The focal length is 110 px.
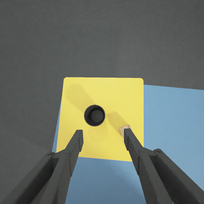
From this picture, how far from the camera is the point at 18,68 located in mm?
1392

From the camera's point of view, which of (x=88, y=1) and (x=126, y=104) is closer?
(x=126, y=104)

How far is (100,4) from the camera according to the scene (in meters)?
1.412

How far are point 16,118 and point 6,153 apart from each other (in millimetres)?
395

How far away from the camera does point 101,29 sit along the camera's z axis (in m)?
1.357

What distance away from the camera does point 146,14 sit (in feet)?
4.353

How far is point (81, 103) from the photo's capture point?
552mm

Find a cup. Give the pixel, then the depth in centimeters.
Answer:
[94, 115], 53.2 centimeters

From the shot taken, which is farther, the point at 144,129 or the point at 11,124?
the point at 11,124

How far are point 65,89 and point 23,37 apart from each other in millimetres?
1428

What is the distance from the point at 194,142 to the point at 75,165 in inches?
20.49

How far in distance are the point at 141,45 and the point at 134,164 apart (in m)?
1.415

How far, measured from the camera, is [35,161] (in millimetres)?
1197

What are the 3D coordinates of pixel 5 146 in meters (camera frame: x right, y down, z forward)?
(-1.073, 0.491, 1.256)

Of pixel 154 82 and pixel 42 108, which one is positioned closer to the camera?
pixel 154 82

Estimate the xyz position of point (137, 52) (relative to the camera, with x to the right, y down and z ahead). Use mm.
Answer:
(401, -551, 1265)

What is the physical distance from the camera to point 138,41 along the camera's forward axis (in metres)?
1.285

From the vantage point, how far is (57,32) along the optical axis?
4.643 feet
